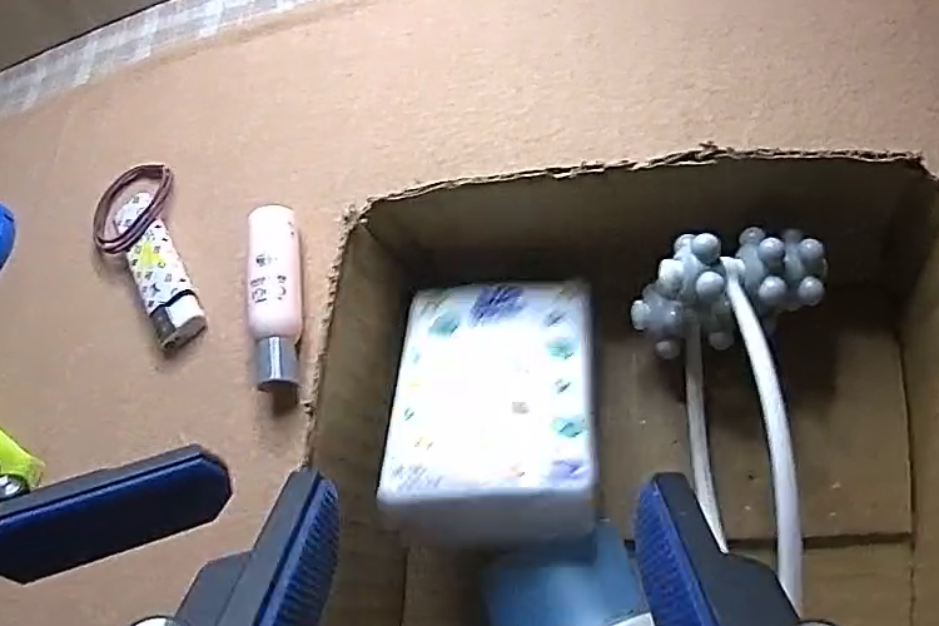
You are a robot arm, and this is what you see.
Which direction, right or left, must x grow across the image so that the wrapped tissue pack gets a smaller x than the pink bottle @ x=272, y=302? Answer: Left.
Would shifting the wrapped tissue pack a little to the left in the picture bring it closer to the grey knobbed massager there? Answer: No.
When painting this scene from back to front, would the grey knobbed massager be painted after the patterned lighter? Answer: Yes.
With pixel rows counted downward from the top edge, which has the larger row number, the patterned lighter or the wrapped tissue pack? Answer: The wrapped tissue pack.
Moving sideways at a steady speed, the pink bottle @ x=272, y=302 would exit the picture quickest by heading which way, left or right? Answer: Left.
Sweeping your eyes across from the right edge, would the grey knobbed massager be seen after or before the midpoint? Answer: Before.
